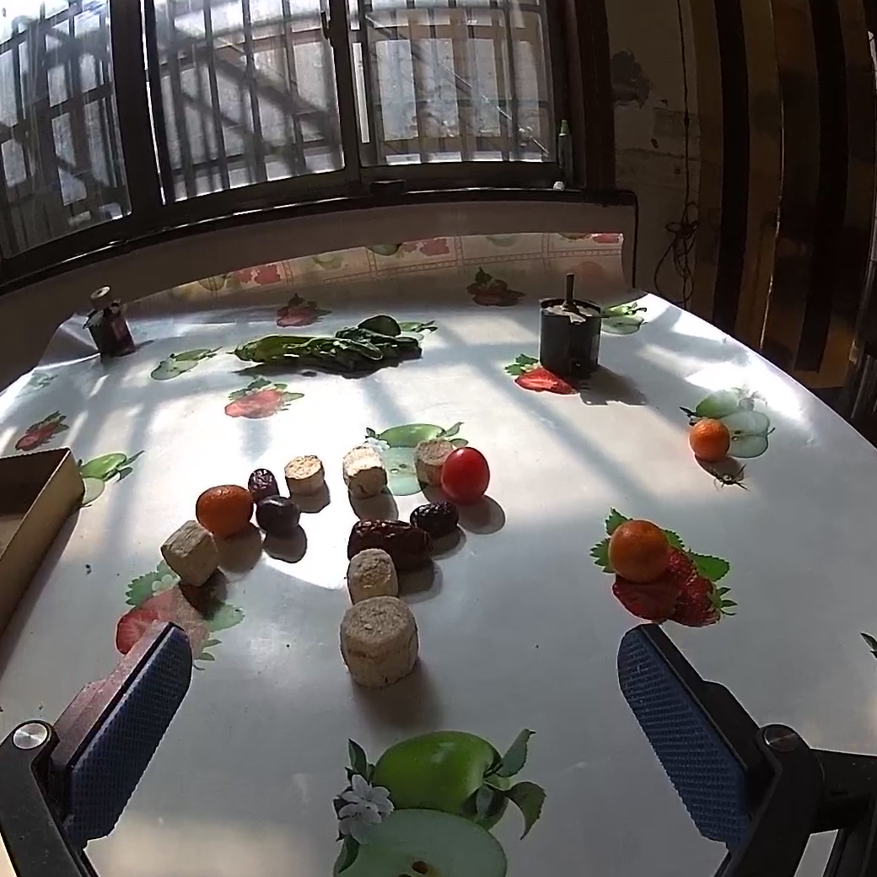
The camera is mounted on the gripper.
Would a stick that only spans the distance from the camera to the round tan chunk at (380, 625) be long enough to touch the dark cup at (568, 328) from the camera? no
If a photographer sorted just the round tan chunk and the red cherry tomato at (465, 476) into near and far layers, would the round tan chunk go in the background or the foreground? the foreground
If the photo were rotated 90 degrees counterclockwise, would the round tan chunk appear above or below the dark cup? below
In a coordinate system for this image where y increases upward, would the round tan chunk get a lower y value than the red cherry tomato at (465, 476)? yes
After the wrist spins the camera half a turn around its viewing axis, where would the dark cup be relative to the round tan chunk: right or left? left
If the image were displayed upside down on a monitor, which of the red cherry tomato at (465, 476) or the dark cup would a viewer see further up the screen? the red cherry tomato
